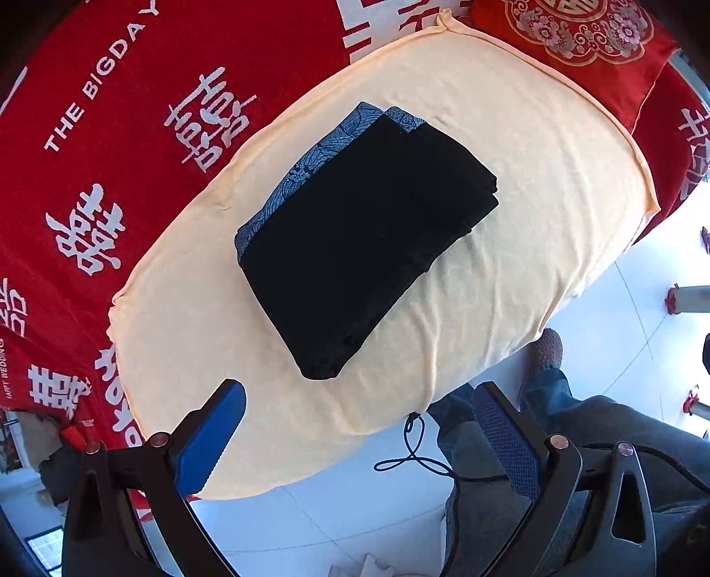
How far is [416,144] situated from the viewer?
0.26 metres

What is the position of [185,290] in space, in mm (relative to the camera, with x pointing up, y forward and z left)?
(19, 421, 307)

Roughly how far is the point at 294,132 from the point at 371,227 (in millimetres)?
257

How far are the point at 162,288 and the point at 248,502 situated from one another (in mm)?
1063

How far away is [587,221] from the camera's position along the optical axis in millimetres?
281

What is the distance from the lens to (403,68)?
34.2cm

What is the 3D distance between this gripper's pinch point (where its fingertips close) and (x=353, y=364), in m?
0.23

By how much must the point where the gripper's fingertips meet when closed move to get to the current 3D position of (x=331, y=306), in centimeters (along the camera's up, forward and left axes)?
(2.9, 16.3, 2.8)

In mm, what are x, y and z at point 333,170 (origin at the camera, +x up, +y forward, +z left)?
(148, 287, 28)

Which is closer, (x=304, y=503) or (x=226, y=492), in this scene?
(x=226, y=492)

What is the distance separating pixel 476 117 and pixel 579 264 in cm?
25.9

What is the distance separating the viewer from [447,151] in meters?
0.26

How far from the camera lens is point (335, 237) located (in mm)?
290

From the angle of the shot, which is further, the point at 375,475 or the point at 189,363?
the point at 375,475

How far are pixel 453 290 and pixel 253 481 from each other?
45.8 centimetres

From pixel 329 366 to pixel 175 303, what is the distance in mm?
332

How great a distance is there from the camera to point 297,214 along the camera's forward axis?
0.994 feet

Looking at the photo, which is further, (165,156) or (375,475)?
(375,475)

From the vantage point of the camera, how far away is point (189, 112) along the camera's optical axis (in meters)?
0.30

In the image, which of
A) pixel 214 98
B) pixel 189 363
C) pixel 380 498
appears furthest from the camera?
pixel 380 498

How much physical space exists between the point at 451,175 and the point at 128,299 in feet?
2.17

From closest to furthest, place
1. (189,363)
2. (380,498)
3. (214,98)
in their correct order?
(214,98) → (189,363) → (380,498)

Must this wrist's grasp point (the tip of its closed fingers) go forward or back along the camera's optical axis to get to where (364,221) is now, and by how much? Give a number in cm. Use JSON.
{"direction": "forward", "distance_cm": 14.8}

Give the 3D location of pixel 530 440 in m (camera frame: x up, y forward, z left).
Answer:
(-0.048, 0.071, -0.059)

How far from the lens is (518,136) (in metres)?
0.30

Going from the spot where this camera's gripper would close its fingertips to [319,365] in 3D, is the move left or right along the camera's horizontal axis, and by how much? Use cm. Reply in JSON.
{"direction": "left", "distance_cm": 4.3}

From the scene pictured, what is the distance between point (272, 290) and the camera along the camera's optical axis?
323 millimetres
